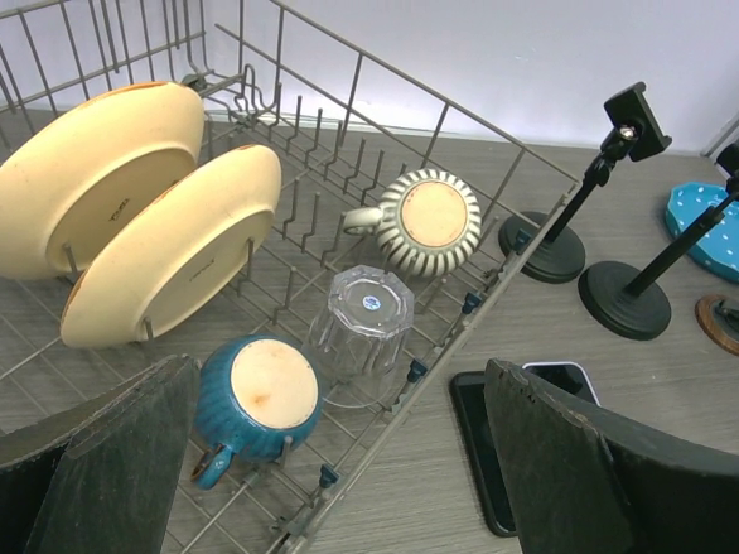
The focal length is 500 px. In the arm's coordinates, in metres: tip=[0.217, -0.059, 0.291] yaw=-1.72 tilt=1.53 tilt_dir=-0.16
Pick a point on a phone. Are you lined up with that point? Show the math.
Phone: at (568, 375)
Spot straight below the gripper: (278, 543)
Gap right in the image ≈ 0.283 m
Gap up in the image ≈ 0.170 m
Image right, in the arm's axes = (cos(yaw), sin(yaw)) = (cos(-1.72), sin(-1.72)) = (-0.149, -0.989)
Image up, in the arm's axes = (-sin(yaw), cos(yaw)) = (0.989, -0.149)
Move = gap right × image right + gap up × image up = 0.283 × (-0.149, -0.989) + 0.170 × (0.989, -0.149) = (0.126, -0.305) m
Goal = tip + move = (0.217, -0.059) + (0.126, -0.305) = (0.343, -0.364) m
Length of the move = √(0.126² + (-0.305)²) = 0.330 m
Lined up (within 0.02 m)? 0.330 ≥ 0.02, so no
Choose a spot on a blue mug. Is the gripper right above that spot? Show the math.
Blue mug: at (259, 385)
Spot straight below the gripper: (278, 543)
Gap right in the image ≈ -0.024 m
Gap up in the image ≈ 0.073 m
Image right, in the arm's axes = (cos(yaw), sin(yaw)) = (cos(-1.72), sin(-1.72)) = (-0.149, -0.989)
Image up, in the arm's axes = (-sin(yaw), cos(yaw)) = (0.989, -0.149)
Move = gap right × image right + gap up × image up = -0.024 × (-0.149, -0.989) + 0.073 × (0.989, -0.149) = (0.076, 0.013) m
Goal = tip + move = (0.217, -0.059) + (0.076, 0.013) = (0.293, -0.046) m
Length of the move = √(0.076² + 0.013²) = 0.077 m
Lined up (within 0.02 m)? 0.077 ≥ 0.02, so no
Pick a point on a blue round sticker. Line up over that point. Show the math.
Blue round sticker: at (371, 303)
Spot straight below the gripper: (278, 543)
Gap right in the image ≈ 0.049 m
Gap up in the image ≈ 0.143 m
Image right, in the arm's axes = (cos(yaw), sin(yaw)) = (cos(-1.72), sin(-1.72)) = (-0.149, -0.989)
Image up, in the arm's axes = (-sin(yaw), cos(yaw)) = (0.989, -0.149)
Move = gap right × image right + gap up × image up = 0.049 × (-0.149, -0.989) + 0.143 × (0.989, -0.149) = (0.134, -0.070) m
Goal = tip + move = (0.217, -0.059) + (0.134, -0.070) = (0.351, -0.129) m
Length of the move = √(0.134² + (-0.070)²) = 0.151 m
Lined up already (within 0.02 m)? 0.151 ≥ 0.02, so no
